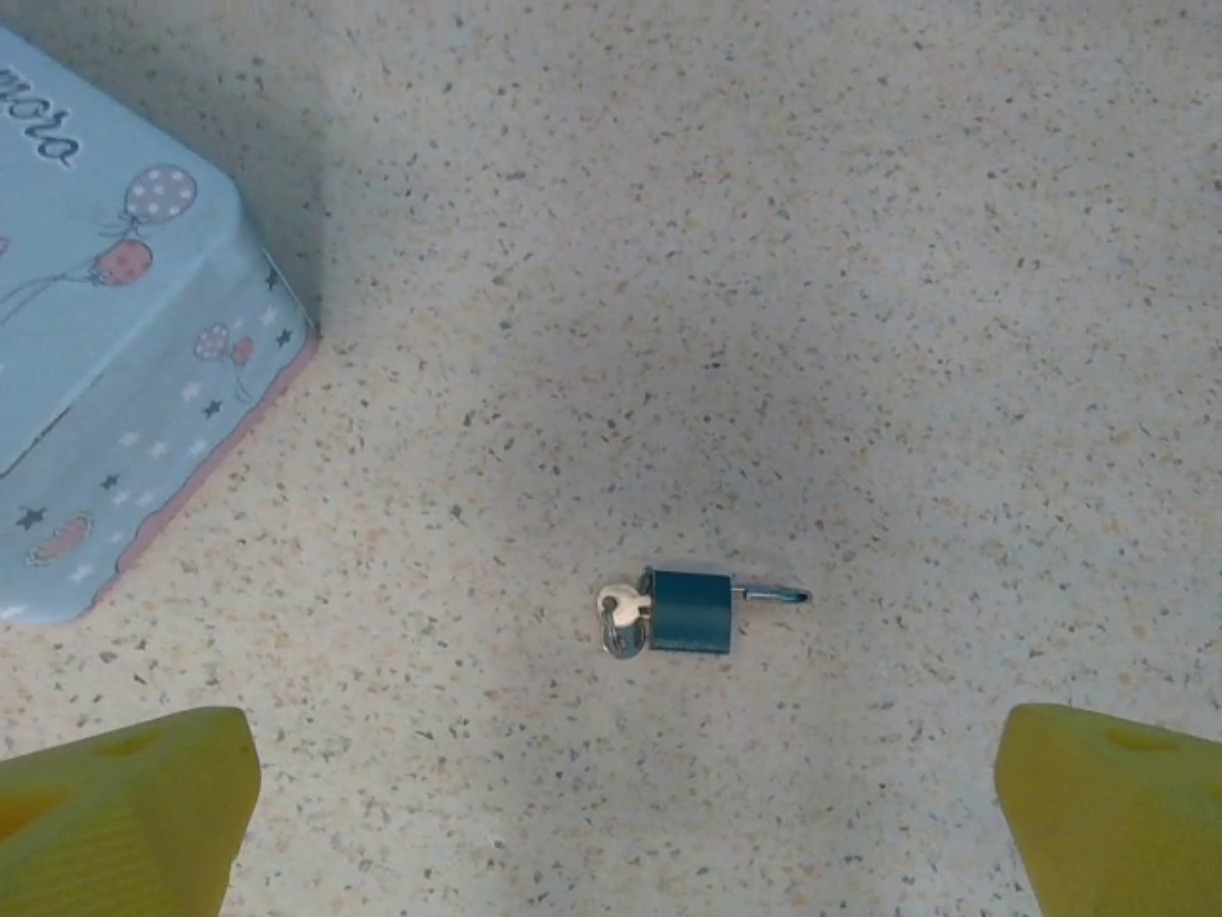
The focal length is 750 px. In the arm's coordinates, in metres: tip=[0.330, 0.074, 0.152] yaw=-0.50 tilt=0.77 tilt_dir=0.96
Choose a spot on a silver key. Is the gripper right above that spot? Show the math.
Silver key: at (621, 616)
Where the gripper would land: (577, 722)
Gap right in the picture ≈ 0.014 m
Gap up in the picture ≈ 0.031 m
Picture right, in the arm's axes = (cos(yaw), sin(yaw)) = (cos(-0.50), sin(-0.50)) = (0.878, -0.479)
Picture up, in the arm's axes = (-sin(yaw), cos(yaw)) = (0.479, 0.878)
Move = gap right * picture right + gap up * picture up = 0.014 * (0.878, -0.479) + 0.031 * (0.479, 0.878) = (0.027, 0.021) m
Target = tip + move = (0.330, 0.074) + (0.027, 0.021) = (0.357, 0.095) m
Length of the move = sqrt(0.027^2 + 0.021^2) = 0.034 m
Lined up (within 0.02 m)? 0.034 >= 0.02, so no
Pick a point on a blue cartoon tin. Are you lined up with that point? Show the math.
Blue cartoon tin: at (113, 363)
Where the gripper would land: (577, 722)
Gap right in the picture ≈ -0.111 m
Gap up in the picture ≈ 0.080 m
Picture right, in the arm's axes = (cos(yaw), sin(yaw)) = (cos(-0.50), sin(-0.50)) = (0.878, -0.479)
Picture up, in the arm's axes = (-sin(yaw), cos(yaw)) = (0.479, 0.878)
Move = gap right * picture right + gap up * picture up = -0.111 * (0.878, -0.479) + 0.080 * (0.479, 0.878) = (-0.059, 0.123) m
Target = tip + move = (0.330, 0.074) + (-0.059, 0.123) = (0.271, 0.197) m
Length of the move = sqrt((-0.059)^2 + 0.123^2) = 0.136 m
Lined up (within 0.02 m)? 0.136 >= 0.02, so no
